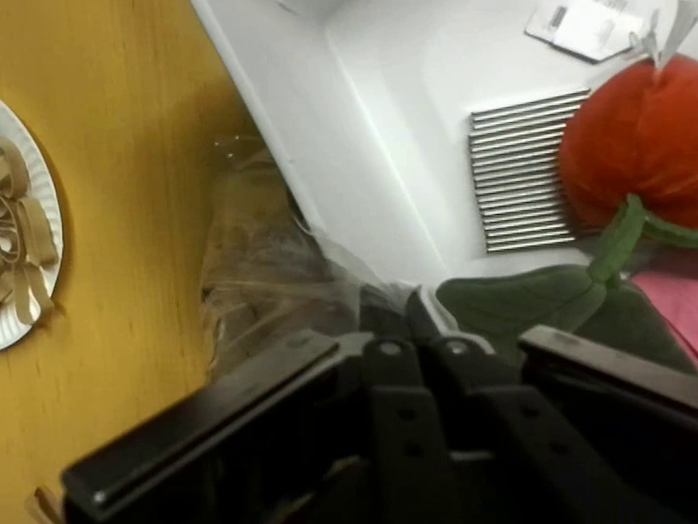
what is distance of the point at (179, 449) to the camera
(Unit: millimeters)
Approximately 88 mm.

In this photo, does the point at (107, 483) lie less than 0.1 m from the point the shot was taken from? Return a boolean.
True

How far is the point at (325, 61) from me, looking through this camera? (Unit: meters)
The depth is 0.340 m.

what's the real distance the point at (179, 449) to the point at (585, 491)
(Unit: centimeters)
It's about 5.8 cm.

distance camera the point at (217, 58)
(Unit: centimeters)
Roughly 38.1 cm.

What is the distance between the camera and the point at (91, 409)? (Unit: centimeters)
Maybe 45.3 cm.

